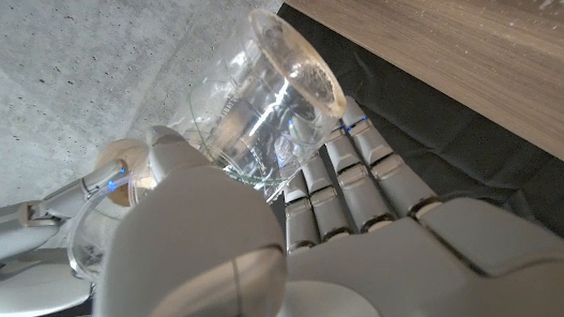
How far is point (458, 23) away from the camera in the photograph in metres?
0.248

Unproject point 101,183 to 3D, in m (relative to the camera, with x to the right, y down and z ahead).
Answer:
(-0.149, 0.020, 0.207)

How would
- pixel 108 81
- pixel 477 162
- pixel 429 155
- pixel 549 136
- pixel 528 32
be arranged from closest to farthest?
pixel 528 32 < pixel 549 136 < pixel 477 162 < pixel 429 155 < pixel 108 81

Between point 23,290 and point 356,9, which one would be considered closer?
point 23,290

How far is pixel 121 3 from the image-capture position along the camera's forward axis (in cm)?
69.1

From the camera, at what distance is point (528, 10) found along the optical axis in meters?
0.179

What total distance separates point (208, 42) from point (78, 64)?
35.7 cm

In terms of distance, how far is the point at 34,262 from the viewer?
0.209 meters

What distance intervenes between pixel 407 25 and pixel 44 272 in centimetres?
46.5

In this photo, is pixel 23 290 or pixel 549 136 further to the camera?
pixel 549 136

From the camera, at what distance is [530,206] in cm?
28.3

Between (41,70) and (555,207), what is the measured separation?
109.6 centimetres

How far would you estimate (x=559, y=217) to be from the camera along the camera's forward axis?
0.864 feet

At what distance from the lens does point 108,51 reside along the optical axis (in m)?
0.732

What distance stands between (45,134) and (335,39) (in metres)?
0.893

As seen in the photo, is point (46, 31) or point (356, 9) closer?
point (356, 9)

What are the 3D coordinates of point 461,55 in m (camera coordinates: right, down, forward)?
(0.217, -0.114, 0.281)

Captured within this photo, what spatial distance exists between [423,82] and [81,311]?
5.492 ft

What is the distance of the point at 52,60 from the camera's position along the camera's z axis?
0.694 m

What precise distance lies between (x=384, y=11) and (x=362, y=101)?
0.187 meters

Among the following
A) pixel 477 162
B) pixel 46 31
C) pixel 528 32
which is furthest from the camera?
pixel 46 31

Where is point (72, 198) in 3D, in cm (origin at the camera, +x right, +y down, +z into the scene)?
(-16.9, 3.1, 20.3)

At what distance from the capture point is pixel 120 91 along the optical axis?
79.6 cm
